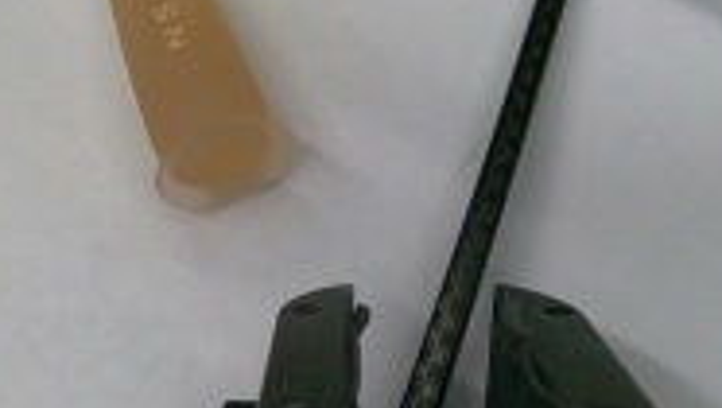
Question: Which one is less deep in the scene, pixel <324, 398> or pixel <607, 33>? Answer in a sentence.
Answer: It looks like pixel <324, 398> is nearer.

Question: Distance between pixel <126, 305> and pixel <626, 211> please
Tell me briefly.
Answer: approx 0.076m

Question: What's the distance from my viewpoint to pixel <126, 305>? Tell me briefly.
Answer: Roughly 0.123m.

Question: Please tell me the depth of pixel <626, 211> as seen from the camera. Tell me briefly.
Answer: Depth: 0.129m.

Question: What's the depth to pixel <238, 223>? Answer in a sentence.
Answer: I'd say 0.129m.

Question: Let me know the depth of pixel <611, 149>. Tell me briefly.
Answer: Around 0.134m.

